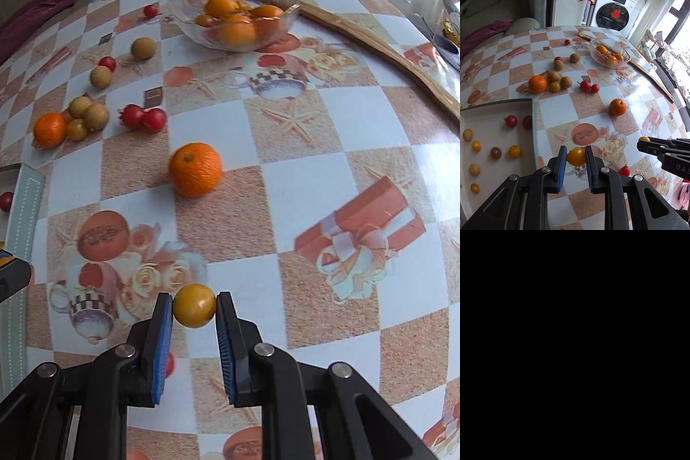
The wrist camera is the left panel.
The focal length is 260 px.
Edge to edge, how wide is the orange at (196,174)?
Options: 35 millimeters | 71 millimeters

35 millimeters

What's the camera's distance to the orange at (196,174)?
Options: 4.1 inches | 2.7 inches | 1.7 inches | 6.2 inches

6.2 inches

